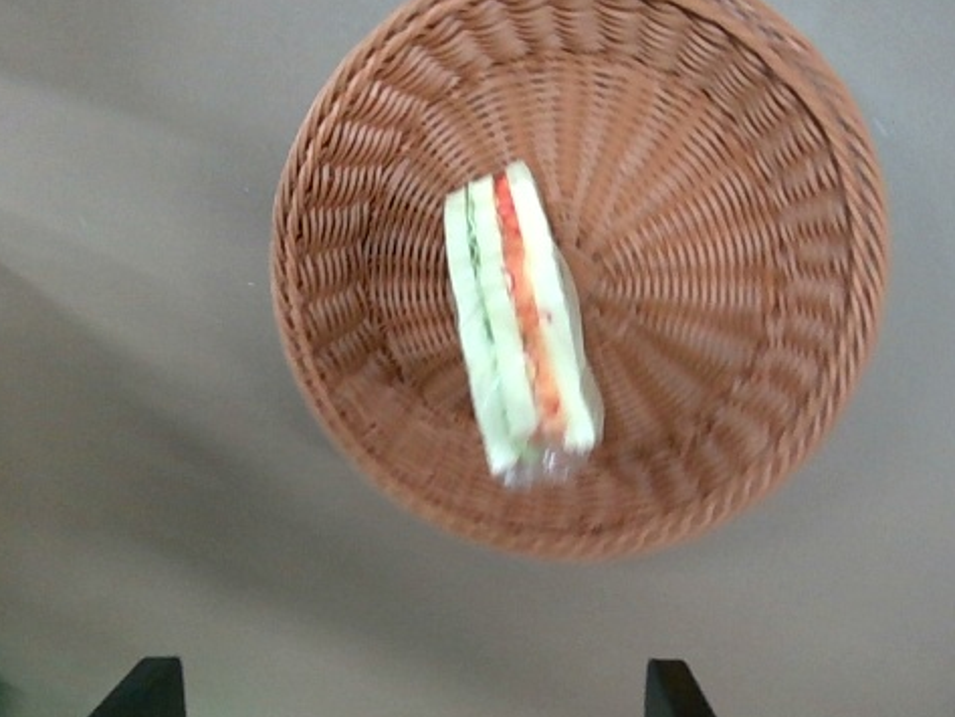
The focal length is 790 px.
Let's figure out how wide the basket at x=717, y=188 is. In m, please. Just the number.
Answer:
0.289
How far is the basket at x=717, y=188 from me, looking through this camera, in m? Just the number.
Answer:
0.389
Report the depth value at the sandwich at x=523, y=326. In m, please. Just the number.
Answer:
0.350
How distant is the sandwich at x=523, y=326 from the basket at x=717, y=188, in m? Just the number.
Answer:
0.129
